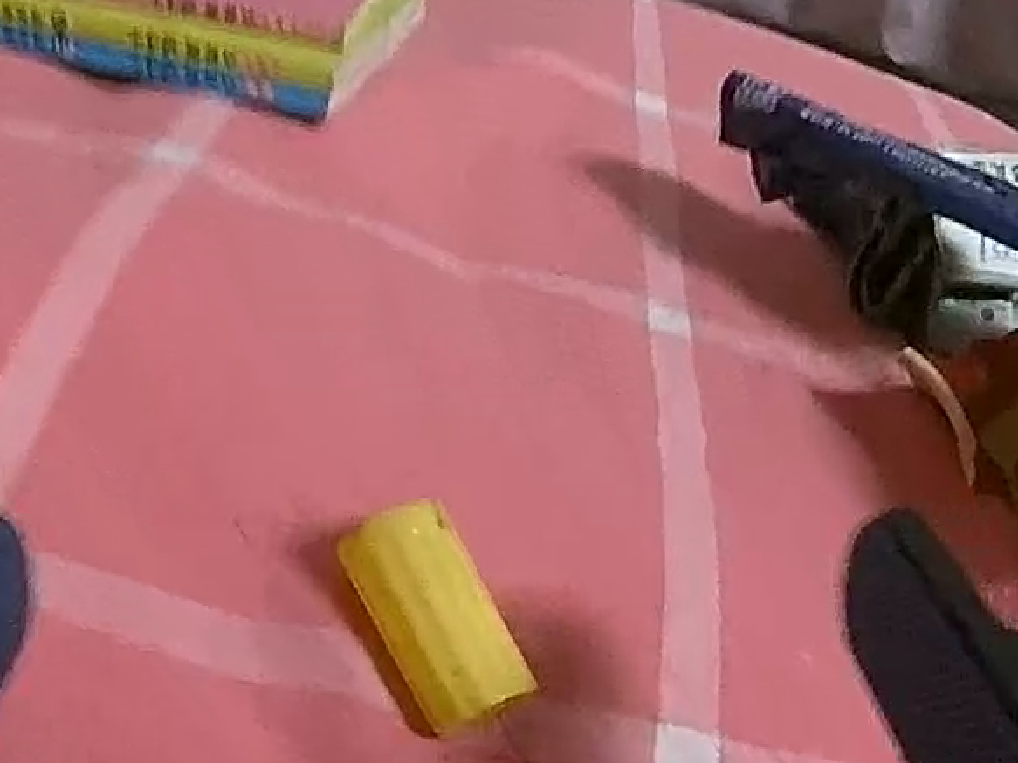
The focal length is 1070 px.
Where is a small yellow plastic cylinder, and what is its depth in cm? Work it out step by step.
Location: (437, 615)
Edges: (381, 643), (486, 590)
Span in pixels = √((486 - 381)² + (643 - 590)²) = 118 px
Actual span ≈ 1.5 cm
Distance = focal length · actual span / span in pixels = 1070 · 1.5 / 118 = 13.6 cm
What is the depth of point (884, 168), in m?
0.209
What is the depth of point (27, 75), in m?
0.235
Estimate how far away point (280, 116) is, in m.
0.246
